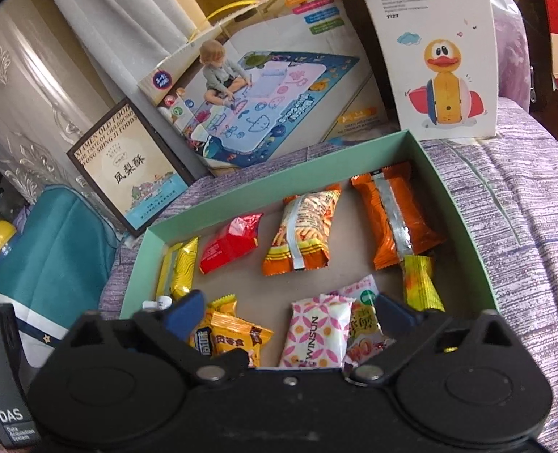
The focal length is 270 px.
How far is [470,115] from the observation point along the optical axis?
0.810 feet

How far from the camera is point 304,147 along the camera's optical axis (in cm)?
41.1

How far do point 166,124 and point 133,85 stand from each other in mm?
93

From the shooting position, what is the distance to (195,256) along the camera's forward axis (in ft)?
1.19

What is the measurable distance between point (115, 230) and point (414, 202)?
23.46 inches

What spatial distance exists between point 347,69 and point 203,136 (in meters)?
0.24

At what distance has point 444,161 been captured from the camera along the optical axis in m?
0.27

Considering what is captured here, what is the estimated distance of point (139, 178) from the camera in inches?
17.68

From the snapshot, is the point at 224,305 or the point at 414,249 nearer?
the point at 414,249

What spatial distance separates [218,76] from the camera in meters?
0.32

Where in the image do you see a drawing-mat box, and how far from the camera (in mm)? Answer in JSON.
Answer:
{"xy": [264, 85], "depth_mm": 330}

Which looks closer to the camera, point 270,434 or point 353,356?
point 270,434

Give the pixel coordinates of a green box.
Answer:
(456,204)

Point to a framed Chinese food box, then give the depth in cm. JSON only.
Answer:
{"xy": [130, 168], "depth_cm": 43.6}

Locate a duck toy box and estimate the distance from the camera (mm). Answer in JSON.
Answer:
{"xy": [438, 63], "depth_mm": 214}

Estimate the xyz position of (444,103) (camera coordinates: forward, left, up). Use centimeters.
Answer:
(25.0, -19.5, 14.7)

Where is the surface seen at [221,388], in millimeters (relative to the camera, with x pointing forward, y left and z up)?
(50, 13, -35)

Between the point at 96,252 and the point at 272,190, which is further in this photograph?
the point at 96,252

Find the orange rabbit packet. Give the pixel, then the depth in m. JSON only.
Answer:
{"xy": [239, 340], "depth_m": 0.219}

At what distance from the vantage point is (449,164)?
0.859 feet

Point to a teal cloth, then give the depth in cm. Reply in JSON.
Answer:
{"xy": [58, 240], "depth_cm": 40.0}

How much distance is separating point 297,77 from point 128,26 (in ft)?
0.91

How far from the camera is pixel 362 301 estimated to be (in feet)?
0.70
